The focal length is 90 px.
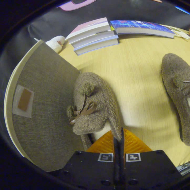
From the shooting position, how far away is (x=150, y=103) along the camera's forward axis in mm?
156

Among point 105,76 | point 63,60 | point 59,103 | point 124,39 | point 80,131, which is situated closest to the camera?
point 80,131

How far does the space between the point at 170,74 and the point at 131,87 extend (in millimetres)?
96

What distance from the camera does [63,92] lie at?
0.178 metres

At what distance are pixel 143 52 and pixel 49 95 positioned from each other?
279mm

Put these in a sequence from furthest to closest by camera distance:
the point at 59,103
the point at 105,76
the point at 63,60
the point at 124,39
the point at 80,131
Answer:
the point at 124,39 → the point at 105,76 → the point at 63,60 → the point at 59,103 → the point at 80,131

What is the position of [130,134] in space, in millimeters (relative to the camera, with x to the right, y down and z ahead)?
(50, 68, 107)

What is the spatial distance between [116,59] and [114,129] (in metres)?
0.220

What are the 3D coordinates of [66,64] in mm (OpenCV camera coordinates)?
(-76, -85, 196)

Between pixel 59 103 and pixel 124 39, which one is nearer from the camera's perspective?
pixel 59 103

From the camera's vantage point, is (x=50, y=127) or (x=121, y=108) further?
(x=121, y=108)

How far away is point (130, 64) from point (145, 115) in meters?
0.157

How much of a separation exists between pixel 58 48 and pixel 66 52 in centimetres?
6.6

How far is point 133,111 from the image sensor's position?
0.164m

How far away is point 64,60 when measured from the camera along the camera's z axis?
191mm

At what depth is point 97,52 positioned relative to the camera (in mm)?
279

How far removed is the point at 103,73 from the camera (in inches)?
9.11

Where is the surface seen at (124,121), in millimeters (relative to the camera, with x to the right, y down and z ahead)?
(60, 64, 164)

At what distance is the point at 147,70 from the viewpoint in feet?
0.597

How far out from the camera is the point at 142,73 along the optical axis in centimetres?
18.5

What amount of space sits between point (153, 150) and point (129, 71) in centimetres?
22.7

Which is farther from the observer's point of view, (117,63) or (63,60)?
(117,63)

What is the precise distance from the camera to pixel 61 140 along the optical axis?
0.420 feet
